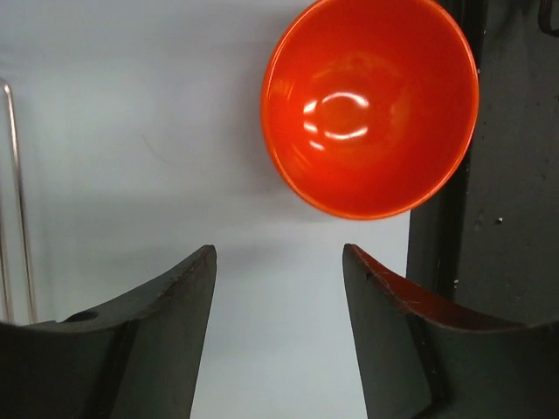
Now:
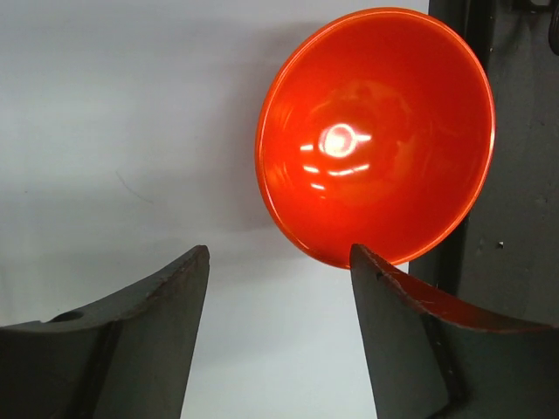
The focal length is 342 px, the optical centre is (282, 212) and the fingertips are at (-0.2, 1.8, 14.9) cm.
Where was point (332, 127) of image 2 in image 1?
[330, 96]
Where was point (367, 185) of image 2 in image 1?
[365, 148]
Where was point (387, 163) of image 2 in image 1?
[382, 128]
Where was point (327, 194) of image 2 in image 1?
[330, 158]
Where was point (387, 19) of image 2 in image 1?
out of view
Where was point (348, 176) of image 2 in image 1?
[347, 141]
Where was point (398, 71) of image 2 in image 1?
[392, 43]
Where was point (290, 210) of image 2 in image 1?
[297, 172]
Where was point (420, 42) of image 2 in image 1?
[410, 13]
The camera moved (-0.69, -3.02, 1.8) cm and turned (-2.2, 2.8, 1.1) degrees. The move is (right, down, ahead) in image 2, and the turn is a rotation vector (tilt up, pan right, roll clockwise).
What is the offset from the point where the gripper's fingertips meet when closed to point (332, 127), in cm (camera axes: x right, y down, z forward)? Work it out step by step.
In image 1: (330, 96)
Lens distortion: small
With the camera's turn undone = (330, 96) rotated by (2.2, -2.8, -1.1) degrees = (311, 81)
Shift in y = 81 - 127 = -46 px
Pixels from centre = 81 - 212 = -131 px
Depth = (focal length * move down - pixels from centre * move ahead) / shift = (342 * (-3.02) - (-131) * 1.8) / (-46) = (-1032.84 - (-235.8)) / (-46) = -797.04 / (-46) = 17.3 cm
Right of the camera = (x - centre x) * depth / focal length = (332 - 282) * 17.3 / 342 = 2.5 cm
Down from the camera = (y - centre y) * depth / focal length = (127 - 212) * 17.3 / 342 = -4.3 cm
From the fingertips = (right, down, depth) - fingertips = (2.5, -4.3, 17.3) - (-0.2, 1.8, 14.9) = (2.7, -6.1, 2.4) cm
Would closing now pinch that exact spot? no
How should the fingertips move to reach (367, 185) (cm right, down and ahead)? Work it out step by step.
In image 1: (365, 148)
Lens distortion: small
With the camera's turn undone = (365, 148) rotated by (2.2, -2.8, -1.1) degrees = (347, 134)
Shift in y = 134 - 185 = -51 px
Pixels from centre = 134 - 212 = -78 px
Depth = (focal length * move down - pixels from centre * move ahead) / shift = (342 * (-3.02) - (-78) * 1.8) / (-51) = (-1032.84 - (-140.4)) / (-51) = -892.44 / (-51) = 17.5 cm
Right of the camera = (x - centre x) * depth / focal length = (367 - 282) * 17.5 / 342 = 4.3 cm
Down from the camera = (y - centre y) * depth / focal length = (185 - 212) * 17.5 / 342 = -1.4 cm
From the fingertips = (right, down, depth) - fingertips = (4.3, -1.4, 17.5) - (-0.2, 1.8, 14.9) = (4.5, -3.2, 2.6) cm
Would closing now pinch that exact spot? no
